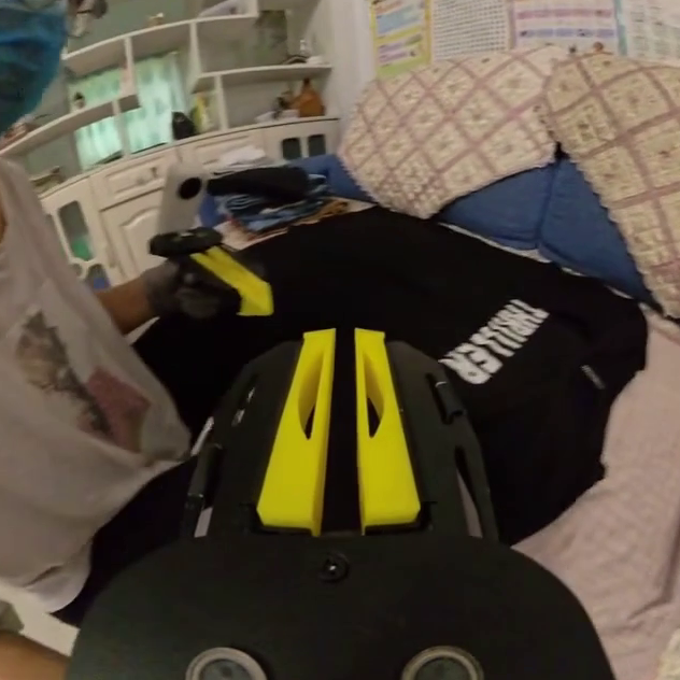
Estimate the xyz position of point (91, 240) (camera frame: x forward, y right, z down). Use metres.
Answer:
(1.490, -1.577, -0.622)

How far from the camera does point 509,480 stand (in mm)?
301

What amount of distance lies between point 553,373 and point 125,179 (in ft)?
7.102

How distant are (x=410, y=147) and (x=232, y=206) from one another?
0.731 meters

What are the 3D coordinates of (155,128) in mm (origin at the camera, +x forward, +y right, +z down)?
(1624, -1332, -1499)

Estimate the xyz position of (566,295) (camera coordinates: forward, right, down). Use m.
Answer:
(0.548, 0.493, -0.097)

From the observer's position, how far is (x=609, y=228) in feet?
1.708

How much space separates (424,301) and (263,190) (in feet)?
2.783

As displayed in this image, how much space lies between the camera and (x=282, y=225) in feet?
3.819

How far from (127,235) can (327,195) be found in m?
1.350

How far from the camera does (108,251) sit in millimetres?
1576

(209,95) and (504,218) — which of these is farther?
(209,95)

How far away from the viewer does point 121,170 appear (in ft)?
4.481

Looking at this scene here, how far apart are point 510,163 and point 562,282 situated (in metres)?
0.418

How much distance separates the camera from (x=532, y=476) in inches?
11.72

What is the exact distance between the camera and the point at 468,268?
28.13 inches

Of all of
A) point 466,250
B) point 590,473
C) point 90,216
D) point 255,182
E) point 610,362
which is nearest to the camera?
point 590,473

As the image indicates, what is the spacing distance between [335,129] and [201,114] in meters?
0.936

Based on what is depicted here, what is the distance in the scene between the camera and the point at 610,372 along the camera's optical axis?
37.9 centimetres

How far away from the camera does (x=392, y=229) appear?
982 millimetres

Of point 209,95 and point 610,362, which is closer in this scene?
point 610,362

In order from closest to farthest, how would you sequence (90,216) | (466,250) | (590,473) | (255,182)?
1. (590,473)
2. (466,250)
3. (255,182)
4. (90,216)

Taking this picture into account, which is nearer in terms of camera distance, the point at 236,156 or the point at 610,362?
the point at 610,362
